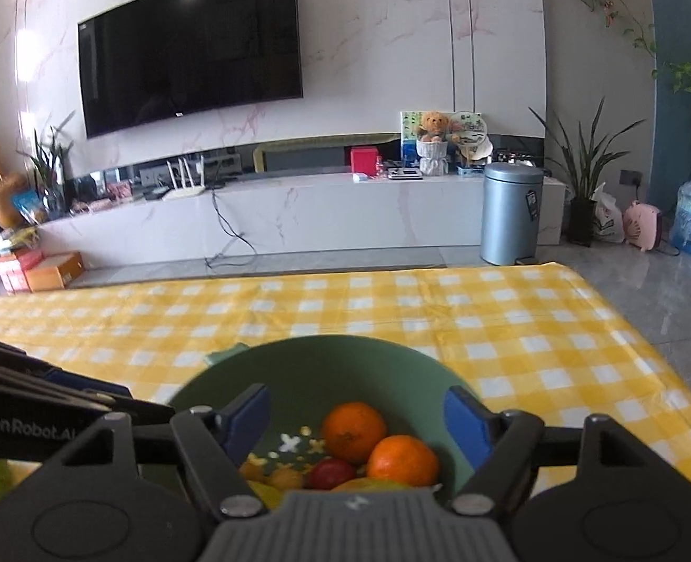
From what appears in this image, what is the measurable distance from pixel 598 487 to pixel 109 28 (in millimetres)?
2350

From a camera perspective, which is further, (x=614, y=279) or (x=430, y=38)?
(x=430, y=38)

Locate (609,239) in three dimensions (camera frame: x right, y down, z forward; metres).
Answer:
(1.388, -0.235, 1.737)

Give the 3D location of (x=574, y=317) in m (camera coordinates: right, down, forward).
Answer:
(0.278, 0.042, 0.420)

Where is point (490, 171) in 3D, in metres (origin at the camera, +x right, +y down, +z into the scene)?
(0.573, -0.442, 1.460)

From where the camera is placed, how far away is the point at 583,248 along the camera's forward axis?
1694 mm

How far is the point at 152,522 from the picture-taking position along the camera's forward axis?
0.047 meters

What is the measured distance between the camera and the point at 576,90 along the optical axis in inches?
64.92

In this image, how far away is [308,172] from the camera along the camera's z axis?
75.47 inches

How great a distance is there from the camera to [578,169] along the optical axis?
1.728 metres

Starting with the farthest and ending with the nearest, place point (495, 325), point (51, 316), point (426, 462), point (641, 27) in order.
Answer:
point (641, 27) → point (51, 316) → point (495, 325) → point (426, 462)

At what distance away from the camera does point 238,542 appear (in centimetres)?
4.5

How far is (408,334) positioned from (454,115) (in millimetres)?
1636

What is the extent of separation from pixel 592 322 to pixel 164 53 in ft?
6.635

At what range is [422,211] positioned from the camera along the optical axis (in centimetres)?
171.8

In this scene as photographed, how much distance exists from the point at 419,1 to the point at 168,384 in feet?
6.302

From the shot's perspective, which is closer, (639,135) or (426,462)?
(426,462)

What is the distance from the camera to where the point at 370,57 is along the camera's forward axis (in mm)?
1654

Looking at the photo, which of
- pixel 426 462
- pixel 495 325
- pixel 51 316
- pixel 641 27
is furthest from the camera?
pixel 641 27

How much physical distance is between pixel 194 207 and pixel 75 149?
40.10 inches

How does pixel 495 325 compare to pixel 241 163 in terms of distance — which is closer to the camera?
pixel 495 325

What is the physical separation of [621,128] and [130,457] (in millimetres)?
2455

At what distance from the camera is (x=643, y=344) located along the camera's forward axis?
0.355m
